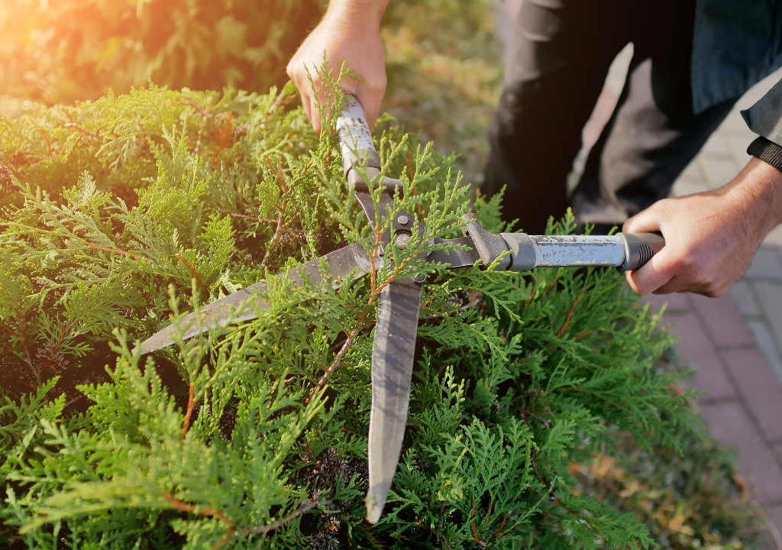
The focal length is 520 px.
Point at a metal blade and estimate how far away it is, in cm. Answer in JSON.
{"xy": [390, 386], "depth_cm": 43.9}
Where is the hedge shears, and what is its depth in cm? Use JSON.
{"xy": [406, 292], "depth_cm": 47.0}
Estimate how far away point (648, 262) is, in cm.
59.5
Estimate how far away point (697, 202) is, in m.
0.603
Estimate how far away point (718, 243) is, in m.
0.587
